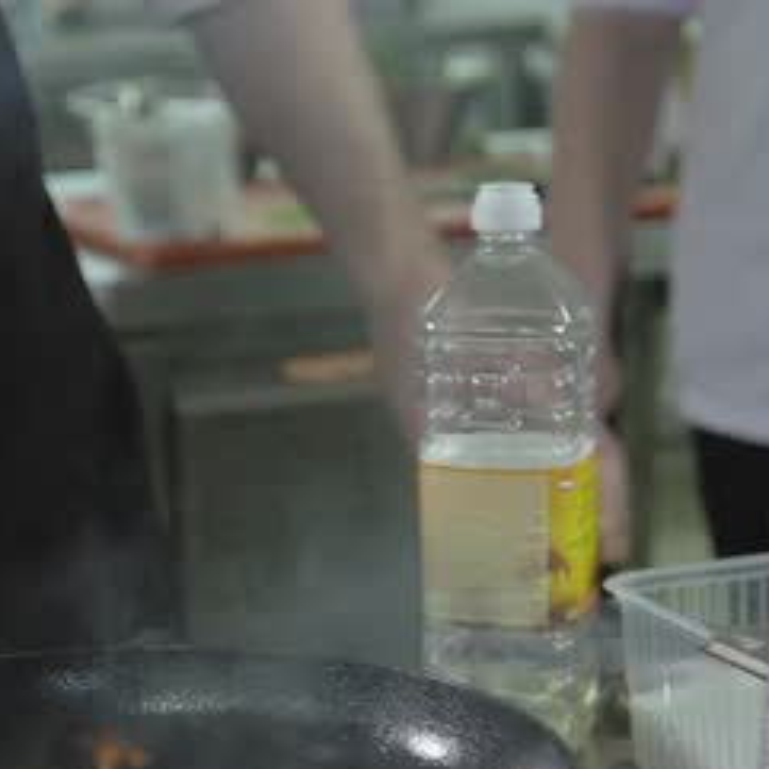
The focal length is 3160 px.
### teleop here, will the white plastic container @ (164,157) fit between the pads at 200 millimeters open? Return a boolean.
True

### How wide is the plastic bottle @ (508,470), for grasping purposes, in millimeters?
~75 millimeters

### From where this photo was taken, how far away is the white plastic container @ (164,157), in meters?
~2.66 meters

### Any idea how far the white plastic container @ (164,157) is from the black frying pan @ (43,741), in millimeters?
~1457 millimeters

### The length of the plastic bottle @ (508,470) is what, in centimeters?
~23 centimeters

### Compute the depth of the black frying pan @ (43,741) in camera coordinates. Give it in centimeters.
~126 centimeters

